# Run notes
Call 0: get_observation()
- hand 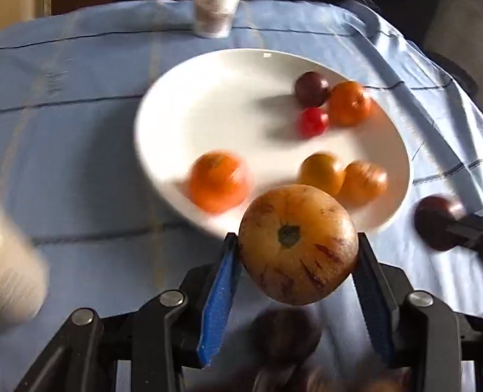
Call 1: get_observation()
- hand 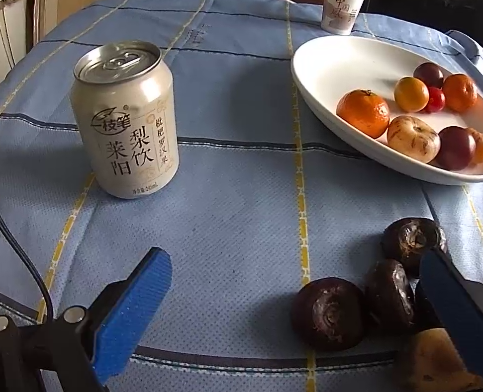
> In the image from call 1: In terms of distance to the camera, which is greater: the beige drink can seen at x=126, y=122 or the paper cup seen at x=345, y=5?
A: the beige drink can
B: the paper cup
B: the paper cup
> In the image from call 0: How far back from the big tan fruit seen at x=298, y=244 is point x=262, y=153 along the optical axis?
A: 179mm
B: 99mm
A: 179mm
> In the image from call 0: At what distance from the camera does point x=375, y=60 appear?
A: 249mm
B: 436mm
B: 436mm
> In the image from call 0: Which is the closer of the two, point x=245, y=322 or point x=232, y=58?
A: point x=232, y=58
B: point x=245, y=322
B: point x=245, y=322
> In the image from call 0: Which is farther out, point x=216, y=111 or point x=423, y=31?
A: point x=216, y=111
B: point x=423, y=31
B: point x=423, y=31
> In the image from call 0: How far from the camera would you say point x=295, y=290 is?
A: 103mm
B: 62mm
A: 103mm
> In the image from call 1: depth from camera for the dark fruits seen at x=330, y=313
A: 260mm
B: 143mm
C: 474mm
B: 143mm
